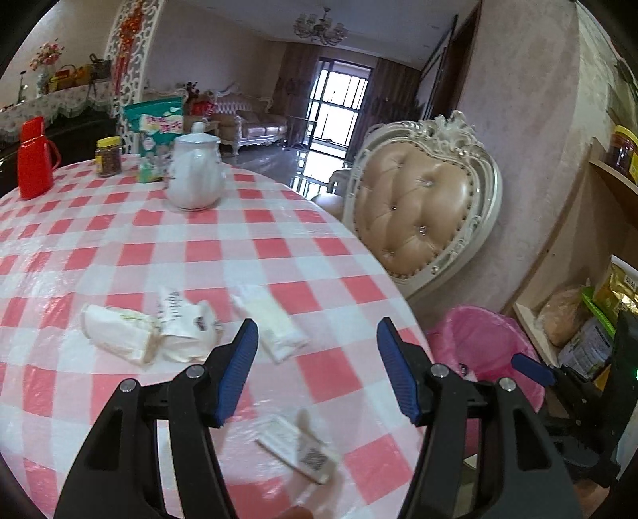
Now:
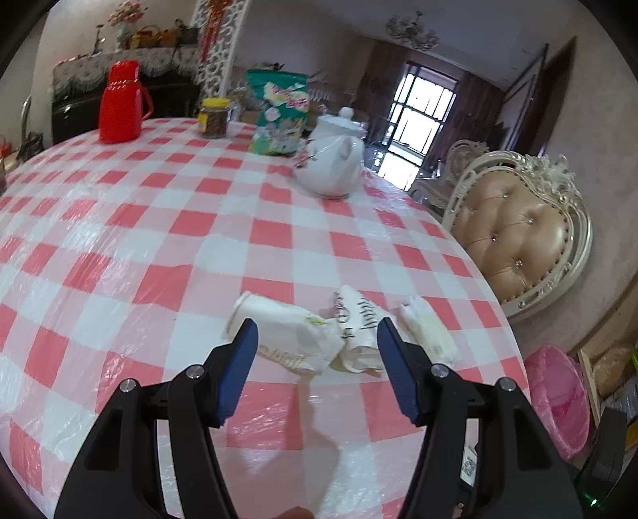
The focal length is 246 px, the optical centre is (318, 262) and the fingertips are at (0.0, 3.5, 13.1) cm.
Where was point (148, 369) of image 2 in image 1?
[48, 374]
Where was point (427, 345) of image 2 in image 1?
[258, 331]
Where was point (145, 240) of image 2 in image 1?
[48, 279]
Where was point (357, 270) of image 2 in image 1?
[206, 271]
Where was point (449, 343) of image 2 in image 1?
[286, 326]
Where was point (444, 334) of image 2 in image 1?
[278, 317]
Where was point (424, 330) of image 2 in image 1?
[252, 316]
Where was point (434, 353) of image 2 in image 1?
[265, 338]
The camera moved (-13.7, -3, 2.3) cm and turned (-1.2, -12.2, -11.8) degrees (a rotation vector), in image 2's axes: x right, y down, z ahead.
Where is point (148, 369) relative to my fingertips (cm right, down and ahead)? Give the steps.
Match in image 1: (48, 374)
Lens distortion: too large to triangulate
Depth by eye ≈ 15.0 cm
Right of the camera ≈ -13.7 cm
Down from the camera ≈ 8.7 cm
From the fingertips = (right, down, depth) - fingertips = (-13.7, 8.7, 15.0) - (0.0, 3.5, 13.1) = (-13.7, 5.2, 1.9) cm
Would the fingertips close on that exact spot? no
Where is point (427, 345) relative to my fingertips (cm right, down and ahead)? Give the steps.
Match in image 1: (258, 331)
Lens distortion: too large to triangulate
Depth by eye ≈ 23.1 cm
Right of the camera ≈ 11.5 cm
Down from the camera ≈ 8.8 cm
From the fingertips = (right, down, depth) - fingertips = (11.5, 8.8, 23.1) - (0.0, 3.5, 13.1) = (11.5, 5.3, 10.0) cm
Would the fingertips close on that exact spot? no
